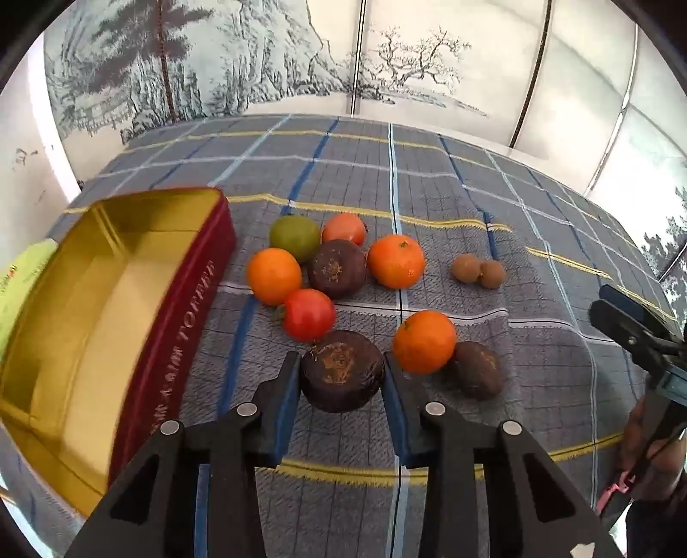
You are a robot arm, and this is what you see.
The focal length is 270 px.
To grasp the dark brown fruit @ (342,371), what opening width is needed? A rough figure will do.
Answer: Close to 4 centimeters.
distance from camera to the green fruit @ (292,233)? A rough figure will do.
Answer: The green fruit @ (292,233) sits about 18 centimeters away.
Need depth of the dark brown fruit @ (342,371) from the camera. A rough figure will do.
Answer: Looks like 10 centimeters.
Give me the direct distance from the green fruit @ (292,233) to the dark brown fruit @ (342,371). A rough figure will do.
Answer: approx 11 centimeters
